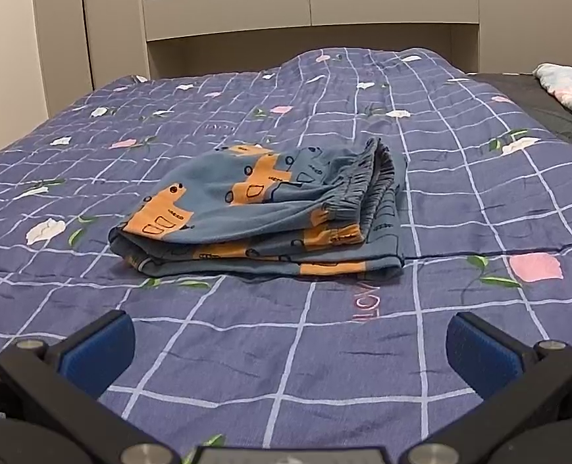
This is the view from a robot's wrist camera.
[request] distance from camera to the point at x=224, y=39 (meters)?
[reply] Its depth is about 1.951 meters.
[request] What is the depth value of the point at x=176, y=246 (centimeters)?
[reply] I'd say 35.8 centimeters.
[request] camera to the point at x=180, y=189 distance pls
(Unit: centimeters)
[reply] Estimated at 40.9 centimeters.
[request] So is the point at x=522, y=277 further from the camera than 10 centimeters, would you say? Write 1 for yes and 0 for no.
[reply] 1
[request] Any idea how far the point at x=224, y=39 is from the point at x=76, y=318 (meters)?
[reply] roughly 1.864 meters
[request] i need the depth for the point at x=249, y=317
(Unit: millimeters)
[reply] The camera is 284 millimeters from the point at x=249, y=317.
